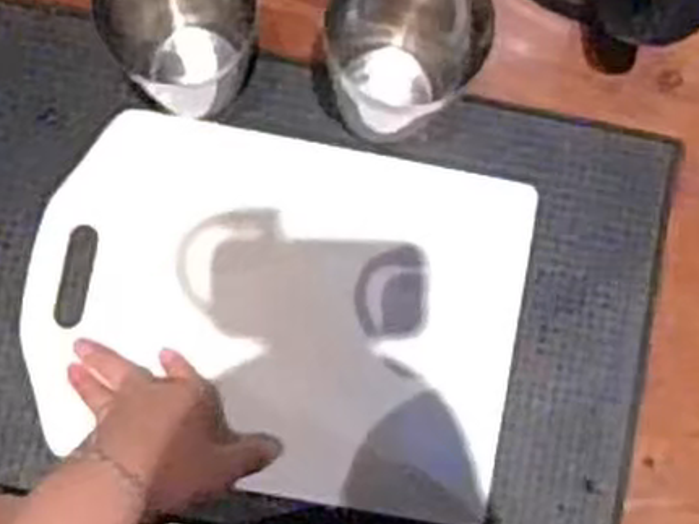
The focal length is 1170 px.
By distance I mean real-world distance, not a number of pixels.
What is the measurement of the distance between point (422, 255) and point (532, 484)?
0.157m

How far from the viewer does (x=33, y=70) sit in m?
0.733

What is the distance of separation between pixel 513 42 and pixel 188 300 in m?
0.267

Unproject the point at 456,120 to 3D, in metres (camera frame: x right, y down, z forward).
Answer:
(0.066, -0.087, 0.725)

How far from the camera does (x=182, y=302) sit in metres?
0.705

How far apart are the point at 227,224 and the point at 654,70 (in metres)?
0.289

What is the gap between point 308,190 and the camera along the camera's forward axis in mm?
716

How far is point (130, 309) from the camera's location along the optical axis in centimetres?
70.3

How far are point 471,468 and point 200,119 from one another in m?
0.265

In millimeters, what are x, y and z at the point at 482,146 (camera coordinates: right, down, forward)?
(83, -72, 729)

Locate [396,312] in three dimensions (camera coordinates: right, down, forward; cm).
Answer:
(2.8, 3.0, 70.7)

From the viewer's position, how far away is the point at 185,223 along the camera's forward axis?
2.337ft

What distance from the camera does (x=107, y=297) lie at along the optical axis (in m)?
0.705

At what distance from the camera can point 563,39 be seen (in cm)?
75.3

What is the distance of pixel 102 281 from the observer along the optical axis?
27.85 inches

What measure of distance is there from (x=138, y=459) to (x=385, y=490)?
18.6cm

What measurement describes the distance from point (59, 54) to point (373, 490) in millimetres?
330

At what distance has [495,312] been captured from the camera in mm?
711
